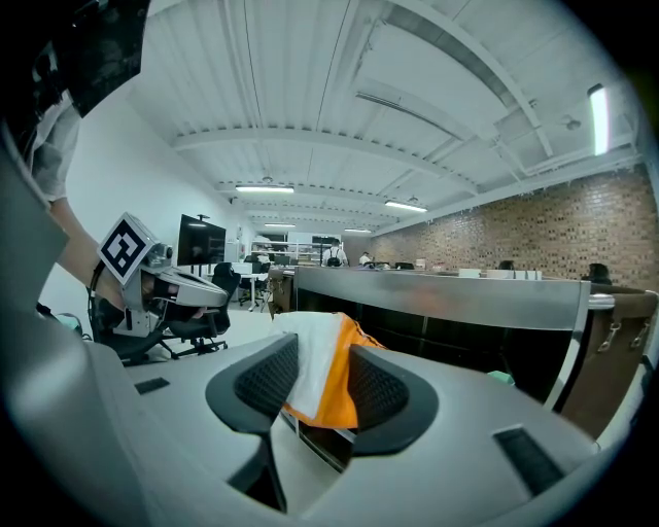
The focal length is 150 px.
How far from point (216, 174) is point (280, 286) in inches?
139.79

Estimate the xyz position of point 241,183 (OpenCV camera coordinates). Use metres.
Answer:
(-2.019, -1.914, 3.213)

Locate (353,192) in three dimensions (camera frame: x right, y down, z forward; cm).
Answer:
(69.6, -177.8, 367.3)

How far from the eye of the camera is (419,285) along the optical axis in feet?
0.89

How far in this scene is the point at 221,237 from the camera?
106.22 inches

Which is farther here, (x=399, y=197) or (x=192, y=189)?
(x=399, y=197)

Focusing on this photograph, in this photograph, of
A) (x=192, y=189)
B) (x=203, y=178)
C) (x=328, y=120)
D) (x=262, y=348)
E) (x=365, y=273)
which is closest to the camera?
(x=262, y=348)

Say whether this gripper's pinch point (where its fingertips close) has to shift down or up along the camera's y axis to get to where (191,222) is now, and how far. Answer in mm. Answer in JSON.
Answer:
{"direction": "up", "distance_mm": 643}

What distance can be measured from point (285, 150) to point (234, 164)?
1120 millimetres

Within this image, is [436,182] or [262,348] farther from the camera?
[436,182]

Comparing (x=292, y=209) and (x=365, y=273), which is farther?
(x=292, y=209)

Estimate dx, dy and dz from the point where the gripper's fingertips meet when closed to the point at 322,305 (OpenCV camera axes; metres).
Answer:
(-0.007, 0.130, 0.562)

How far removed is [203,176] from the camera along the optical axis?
2.51 m

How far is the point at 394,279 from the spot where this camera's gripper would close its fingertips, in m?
0.25

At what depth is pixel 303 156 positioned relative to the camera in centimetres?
235.7

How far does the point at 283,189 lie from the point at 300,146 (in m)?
0.88

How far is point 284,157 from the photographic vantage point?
2372 mm

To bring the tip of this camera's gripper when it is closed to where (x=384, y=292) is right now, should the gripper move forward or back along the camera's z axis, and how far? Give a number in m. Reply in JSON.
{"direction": "forward", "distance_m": 0.218}

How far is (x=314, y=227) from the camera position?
4760 mm

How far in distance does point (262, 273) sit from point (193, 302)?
3.72m

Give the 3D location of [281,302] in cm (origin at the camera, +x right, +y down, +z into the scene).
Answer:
(-20.1, 17.5, 67.9)

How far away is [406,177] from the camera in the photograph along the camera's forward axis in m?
2.73

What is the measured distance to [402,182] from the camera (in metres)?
2.96

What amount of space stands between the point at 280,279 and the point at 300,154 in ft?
8.27

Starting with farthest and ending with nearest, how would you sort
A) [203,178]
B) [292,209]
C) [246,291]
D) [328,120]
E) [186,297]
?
[292,209], [246,291], [203,178], [328,120], [186,297]

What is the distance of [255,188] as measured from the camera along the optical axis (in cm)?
272.0

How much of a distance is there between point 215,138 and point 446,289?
2796mm
